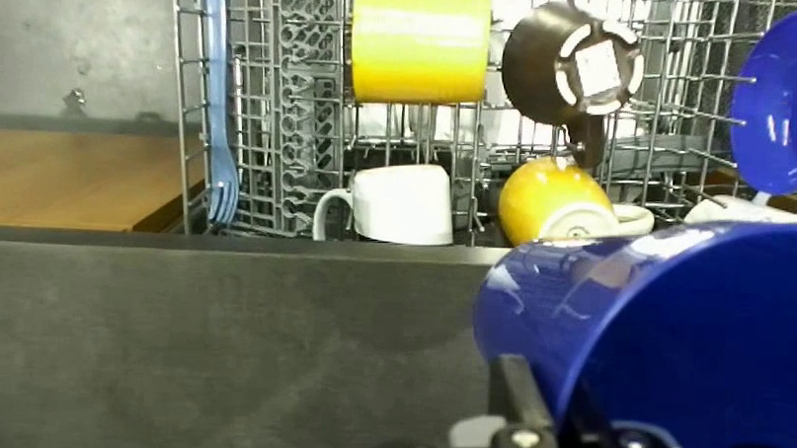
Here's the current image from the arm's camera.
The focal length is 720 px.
How wide is the brown mug seen at (x=551, y=60) from the gripper's point of view in mm? No need to be exact. Format: JSON
Answer:
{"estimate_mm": 81}
